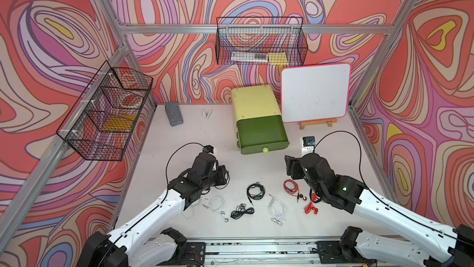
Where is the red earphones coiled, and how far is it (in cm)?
(290, 187), 91.0 cm
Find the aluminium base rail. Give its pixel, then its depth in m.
(237, 261), 0.740 m
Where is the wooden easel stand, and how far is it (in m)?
(330, 122), 1.090 m
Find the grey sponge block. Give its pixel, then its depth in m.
(173, 110), 1.161 m
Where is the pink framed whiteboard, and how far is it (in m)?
(308, 92), 1.022 m
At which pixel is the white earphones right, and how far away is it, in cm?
(278, 208), 85.4 cm
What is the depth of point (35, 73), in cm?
55.9
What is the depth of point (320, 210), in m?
0.850
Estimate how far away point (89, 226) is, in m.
0.758
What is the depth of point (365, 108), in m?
1.152
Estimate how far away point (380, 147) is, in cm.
102.4
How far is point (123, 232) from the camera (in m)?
0.442
